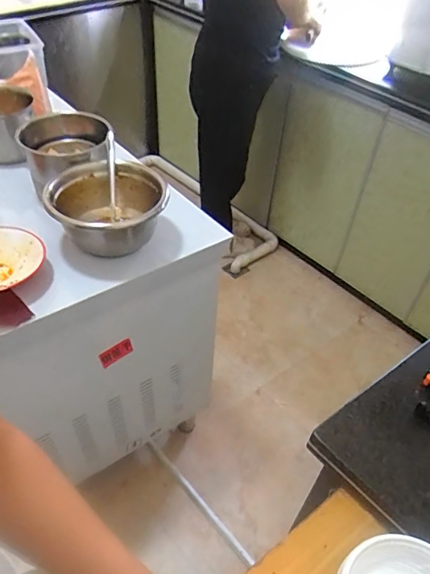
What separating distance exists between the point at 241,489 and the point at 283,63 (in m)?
1.470

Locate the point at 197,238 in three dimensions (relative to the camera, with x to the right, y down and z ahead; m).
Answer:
(-0.038, -0.085, 0.987)

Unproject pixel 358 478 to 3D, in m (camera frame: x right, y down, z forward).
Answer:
(0.194, 0.260, 0.562)

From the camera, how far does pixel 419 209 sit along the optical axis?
1.636 m

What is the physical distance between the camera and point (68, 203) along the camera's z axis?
0.981 meters

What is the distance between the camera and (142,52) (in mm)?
2395

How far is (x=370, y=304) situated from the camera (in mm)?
1894

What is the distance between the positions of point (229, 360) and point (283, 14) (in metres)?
1.082

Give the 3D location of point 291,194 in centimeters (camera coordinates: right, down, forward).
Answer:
(32.3, -35.7, 208.1)

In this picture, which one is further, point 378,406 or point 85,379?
point 85,379

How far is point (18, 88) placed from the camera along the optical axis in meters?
1.203

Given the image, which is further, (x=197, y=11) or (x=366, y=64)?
(x=197, y=11)

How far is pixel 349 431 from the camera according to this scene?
2.029 ft

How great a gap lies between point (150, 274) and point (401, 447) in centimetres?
54.9

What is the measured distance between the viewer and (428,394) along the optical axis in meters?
0.666

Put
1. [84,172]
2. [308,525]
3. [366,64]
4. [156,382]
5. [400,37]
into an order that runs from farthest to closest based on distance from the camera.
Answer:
[366,64] > [400,37] > [156,382] > [84,172] > [308,525]

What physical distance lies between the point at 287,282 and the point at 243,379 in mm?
622

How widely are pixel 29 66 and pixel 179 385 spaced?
0.880 metres

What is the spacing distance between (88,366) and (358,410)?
60.0 centimetres

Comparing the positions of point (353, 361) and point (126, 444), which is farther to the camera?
point (353, 361)

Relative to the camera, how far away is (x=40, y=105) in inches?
47.33

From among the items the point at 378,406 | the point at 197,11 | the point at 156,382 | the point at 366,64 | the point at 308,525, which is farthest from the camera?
the point at 197,11

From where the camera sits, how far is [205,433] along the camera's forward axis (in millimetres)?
1454
